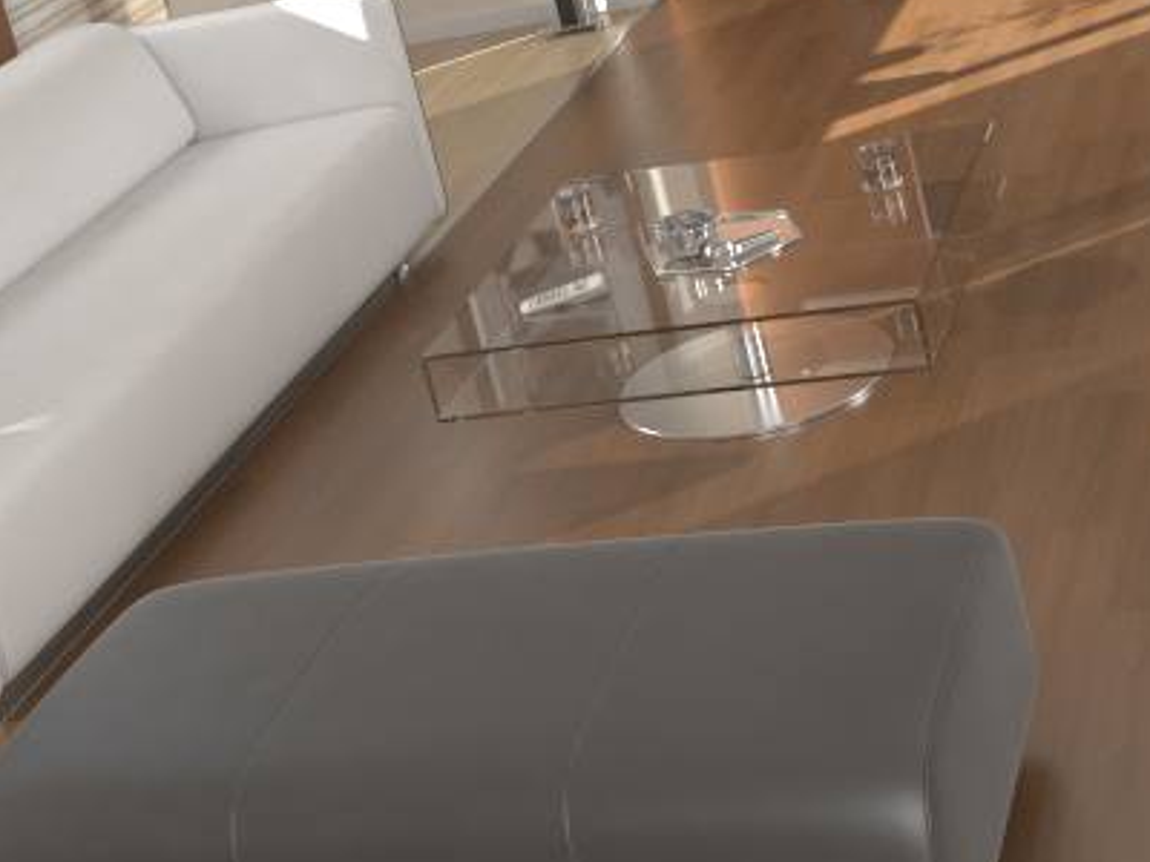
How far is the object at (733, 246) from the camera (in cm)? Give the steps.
Edges: (652, 241), (798, 239)
Actual span ≈ 26.8 cm
Span in the image = √((798 - 652)² + (241 - 239)²) = 146 px
Focal length ≈ 2550 px
Depth = focal length × actual span / span in the image = 2550 × 26.8 / 146 = 468.1 cm
